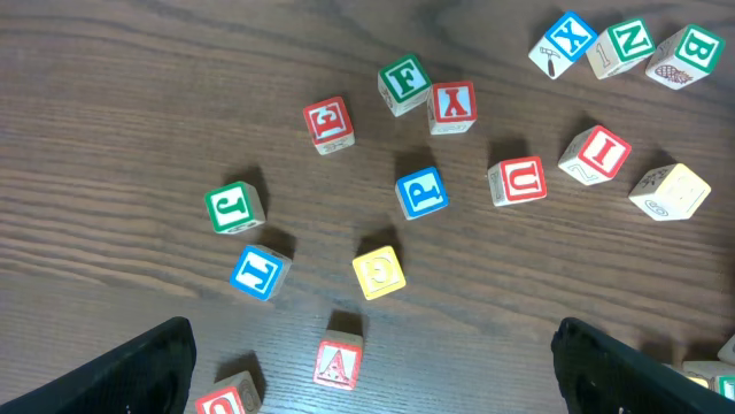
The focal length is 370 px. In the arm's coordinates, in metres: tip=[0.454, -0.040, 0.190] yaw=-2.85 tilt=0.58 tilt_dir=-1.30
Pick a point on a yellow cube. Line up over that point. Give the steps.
Yellow cube: at (376, 265)
Where the gripper would land: (364, 284)
Error right in the picture ≈ 0.007 m
Error up in the picture ≈ 0.014 m
Picture right, in the arm's axes = (cos(yaw), sin(yaw)) = (cos(-2.85), sin(-2.85)) = (-0.958, -0.287)
Picture up, in the arm's axes = (-sin(yaw), cos(yaw)) = (0.287, -0.958)
Move = error right * picture right + error up * picture up = 0.007 * (-0.958, -0.287) + 0.014 * (0.287, -0.958) = (-0.003, -0.015) m
Goal = tip + move = (0.454, -0.040) + (-0.003, -0.015) = (0.451, -0.055) m
Length of the move = sqrt((-0.003)^2 + (-0.015)^2) = 0.015 m
Lined up before the move (within 0.02 m)? 0.015 < 0.02, so yes
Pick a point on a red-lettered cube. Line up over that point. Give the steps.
Red-lettered cube: at (325, 114)
Where the gripper would land: (364, 284)
Error right in the picture ≈ -0.029 m
Error up in the picture ≈ 0.122 m
Picture right, in the arm's axes = (cos(yaw), sin(yaw)) = (cos(-2.85), sin(-2.85)) = (-0.958, -0.287)
Picture up, in the arm's axes = (-sin(yaw), cos(yaw)) = (0.287, -0.958)
Move = error right * picture right + error up * picture up = -0.029 * (-0.958, -0.287) + 0.122 * (0.287, -0.958) = (0.063, -0.109) m
Goal = tip + move = (0.454, -0.040) + (0.063, -0.109) = (0.517, -0.149) m
Length of the move = sqrt(0.063^2 + (-0.109)^2) = 0.126 m
Lined up before the move (within 0.02 m)? 0.126 >= 0.02, so no
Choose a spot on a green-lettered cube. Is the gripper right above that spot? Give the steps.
Green-lettered cube: at (233, 200)
Where the gripper would land: (364, 284)
Error right in the picture ≈ -0.094 m
Error up in the picture ≈ 0.058 m
Picture right, in the arm's axes = (cos(yaw), sin(yaw)) = (cos(-2.85), sin(-2.85)) = (-0.958, -0.287)
Picture up, in the arm's axes = (-sin(yaw), cos(yaw)) = (0.287, -0.958)
Move = error right * picture right + error up * picture up = -0.094 * (-0.958, -0.287) + 0.058 * (0.287, -0.958) = (0.107, -0.029) m
Goal = tip + move = (0.454, -0.040) + (0.107, -0.029) = (0.561, -0.069) m
Length of the move = sqrt(0.107^2 + (-0.029)^2) = 0.111 m
Lined up (within 0.02 m)? 0.111 >= 0.02, so no
